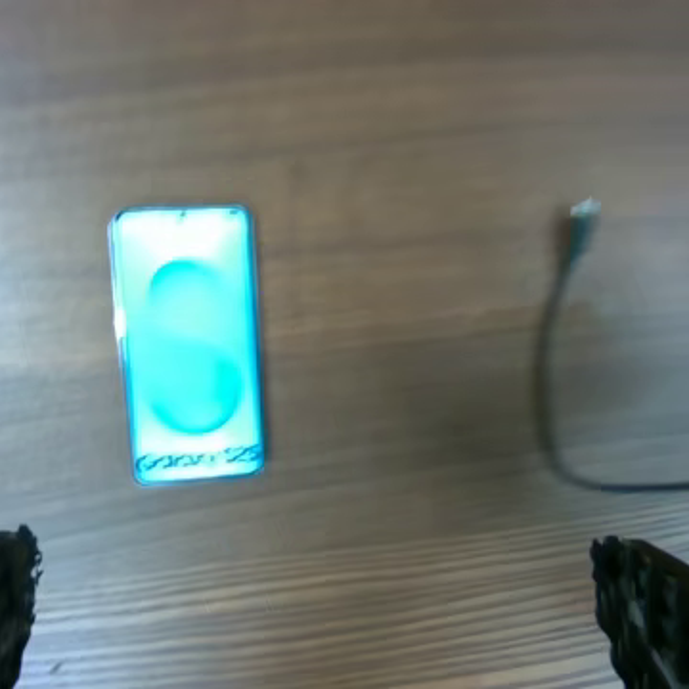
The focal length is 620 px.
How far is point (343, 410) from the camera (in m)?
0.354
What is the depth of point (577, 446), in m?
0.381
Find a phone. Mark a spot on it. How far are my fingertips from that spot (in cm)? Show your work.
Where the fingertips would meet: at (320, 565), depth ≈ 9.5 cm
Phone: at (182, 255), depth ≈ 32.2 cm
Forward = object depth - fingertip depth = 32.2 - 9.5 = 22.7 cm
Right of the fingertips ≈ -7.4 cm
Down from the fingertips ≈ -8.1 cm
Straight-line distance = √(forward² + right² + down²) = √(22.7² + (-7.4)² + (-8.1)²) = 25.2 cm
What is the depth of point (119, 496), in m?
0.339
